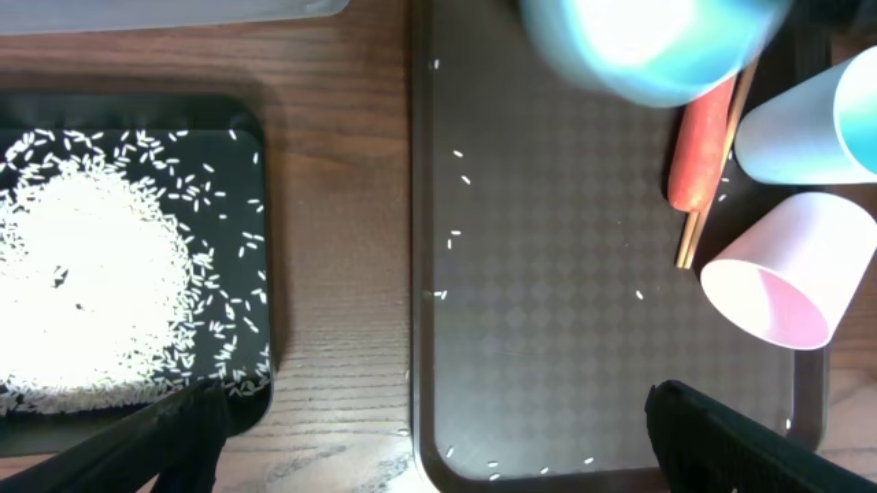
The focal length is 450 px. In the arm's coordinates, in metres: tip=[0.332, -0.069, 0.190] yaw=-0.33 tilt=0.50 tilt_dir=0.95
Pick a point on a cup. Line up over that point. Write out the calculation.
Cup: at (817, 223)
Where the gripper would land: (393, 305)
Gap right in the image ≈ 0.249 m
Gap up in the image ≈ 0.054 m
Image right, in the arm's axes = (cos(yaw), sin(yaw)) = (cos(-0.33), sin(-0.33)) = (0.946, -0.324)
Image up, in the arm's axes = (-sin(yaw), cos(yaw)) = (0.324, 0.946)
Move = gap right * image right + gap up * image up = 0.249 * (0.946, -0.324) + 0.054 * (0.324, 0.946) = (0.253, -0.030) m
Target = tip + move = (0.332, -0.069) + (0.253, -0.030) = (0.585, -0.099) m
Length of the move = sqrt(0.253^2 + (-0.030)^2) = 0.255 m
Lined up already (within 0.02 m)? 0.255 >= 0.02, so no
